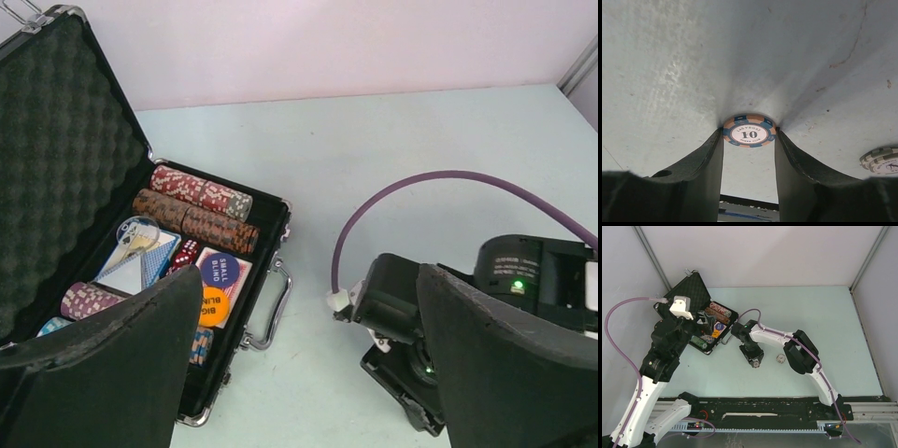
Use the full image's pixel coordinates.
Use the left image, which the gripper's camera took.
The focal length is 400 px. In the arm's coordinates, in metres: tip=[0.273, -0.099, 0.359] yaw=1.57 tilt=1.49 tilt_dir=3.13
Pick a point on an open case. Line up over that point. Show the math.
Open case: at (17, 168)
Spot straight below the gripper: (263, 423)
Gap right in the image: about -0.253 m
Gap up in the image: about 0.190 m
Image right, in the arm's axes = (cos(yaw), sin(yaw)) = (cos(1.57), sin(1.57)) = (0.001, 1.000)
Image up, in the arm's axes = (-sin(yaw), cos(yaw)) = (-1.000, 0.001)
Move = gap right * image right + gap up * image up = -0.253 * (0.001, 1.000) + 0.190 * (-1.000, 0.001) = (-0.190, -0.253) m
Goal = tip + move = (0.273, -0.099) + (-0.190, -0.253) = (0.083, -0.352) m
Distance to move = sqrt((-0.190)^2 + (-0.253)^2) = 0.316 m
Lined up before moving (within 0.02 m)? 0.316 >= 0.02, so no
